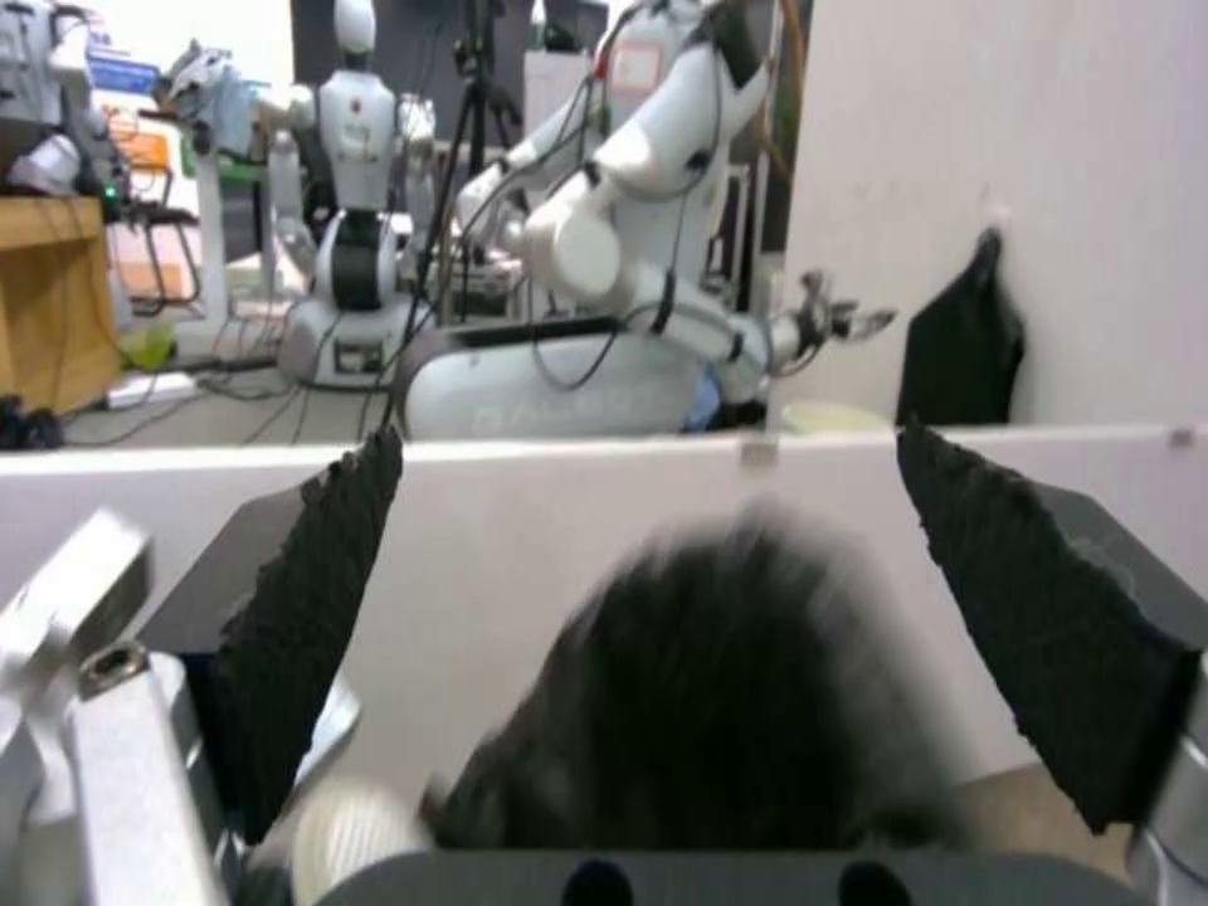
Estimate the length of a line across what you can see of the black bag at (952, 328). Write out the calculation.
Real span ≈ 25.0 cm
Edges: (912, 323), (1023, 338)
Apparent span = √((1023 - 912)² + (338 - 323)²) = 112 px
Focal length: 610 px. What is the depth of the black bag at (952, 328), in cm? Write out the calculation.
Depth = focal length × real span / apparent span = 610 × 25.0 / 112 = 136.2 cm
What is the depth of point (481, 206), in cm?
122.5
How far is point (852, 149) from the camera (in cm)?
169.1
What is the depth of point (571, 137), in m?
1.177
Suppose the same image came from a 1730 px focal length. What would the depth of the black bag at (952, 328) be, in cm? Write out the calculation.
Depth = focal length × real span / apparent span = 1730 × 25.0 / 112 = 386.2 cm
